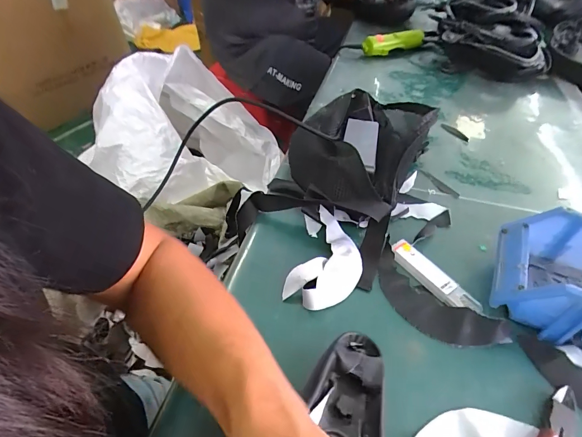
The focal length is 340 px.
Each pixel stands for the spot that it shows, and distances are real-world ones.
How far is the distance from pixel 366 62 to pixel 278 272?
75.4cm

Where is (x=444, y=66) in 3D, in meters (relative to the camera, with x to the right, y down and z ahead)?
(0.373, -0.368, 0.833)

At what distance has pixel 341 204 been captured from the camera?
1.303ft

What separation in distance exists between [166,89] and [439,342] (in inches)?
49.48

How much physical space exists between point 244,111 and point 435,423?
3.892 ft

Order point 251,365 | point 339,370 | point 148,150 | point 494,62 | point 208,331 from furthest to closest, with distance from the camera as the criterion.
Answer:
point 148,150 → point 494,62 → point 339,370 → point 208,331 → point 251,365

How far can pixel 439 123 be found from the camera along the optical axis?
62.1 cm

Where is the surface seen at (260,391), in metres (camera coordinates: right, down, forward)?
(-0.016, 0.089, 0.176)

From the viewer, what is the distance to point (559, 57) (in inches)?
31.73

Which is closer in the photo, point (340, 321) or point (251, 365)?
point (251, 365)

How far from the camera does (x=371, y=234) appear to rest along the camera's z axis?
42.3 centimetres

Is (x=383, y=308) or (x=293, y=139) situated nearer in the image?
(x=383, y=308)

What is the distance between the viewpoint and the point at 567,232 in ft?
1.22

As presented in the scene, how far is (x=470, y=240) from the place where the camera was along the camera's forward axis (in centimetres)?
43.5

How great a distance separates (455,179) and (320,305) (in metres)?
0.31

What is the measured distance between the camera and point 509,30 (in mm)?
857

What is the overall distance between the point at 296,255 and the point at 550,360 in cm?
26.2

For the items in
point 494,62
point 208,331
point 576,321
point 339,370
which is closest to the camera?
point 208,331

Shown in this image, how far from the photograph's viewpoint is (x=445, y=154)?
1.927 ft

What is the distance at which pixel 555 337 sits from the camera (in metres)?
0.33

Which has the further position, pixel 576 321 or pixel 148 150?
pixel 148 150

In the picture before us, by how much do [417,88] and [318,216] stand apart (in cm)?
51.5

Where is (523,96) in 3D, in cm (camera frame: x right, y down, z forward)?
(54.9, -28.7, 81.1)
